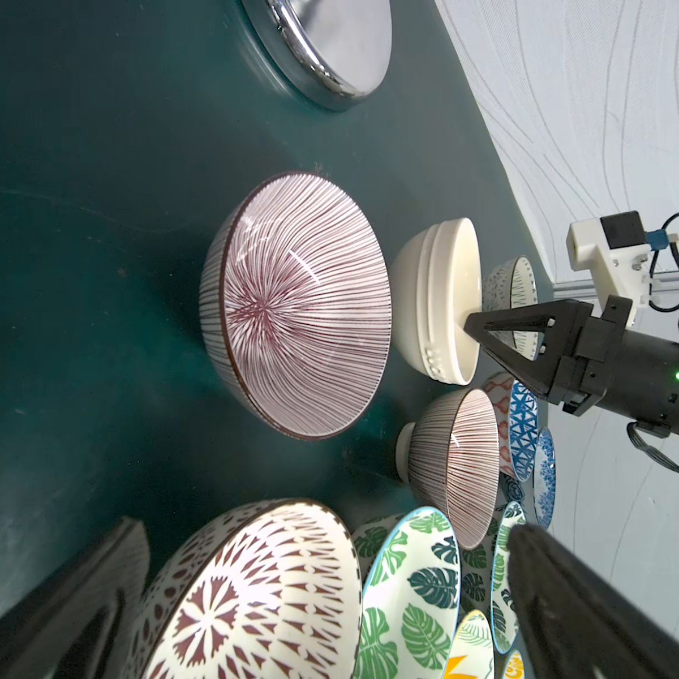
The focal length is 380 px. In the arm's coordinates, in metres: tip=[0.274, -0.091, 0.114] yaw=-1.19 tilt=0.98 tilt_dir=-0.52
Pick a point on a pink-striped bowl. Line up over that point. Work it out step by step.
Pink-striped bowl: at (296, 309)
Going straight down, the gripper lands at: (145, 471)
Gap right in the image: about 0.075 m
Gap up in the image: about 0.070 m
Image right, in the arm's axes = (cos(yaw), sin(yaw)) = (cos(-1.19), sin(-1.19)) = (0.372, -0.928)
Image up, in the arm's axes = (-sin(yaw), cos(yaw)) = (0.928, 0.372)
Move = gap right * image right + gap up * image up = 0.075 * (0.372, -0.928) + 0.070 * (0.928, 0.372) = (0.093, -0.044) m
Target = tip + move = (0.274, -0.091) + (0.093, -0.044) = (0.367, -0.135) m
Distance to move = sqrt(0.093^2 + (-0.044)^2) = 0.103 m
Lined up before moving (within 0.02 m)? 0.103 >= 0.02, so no
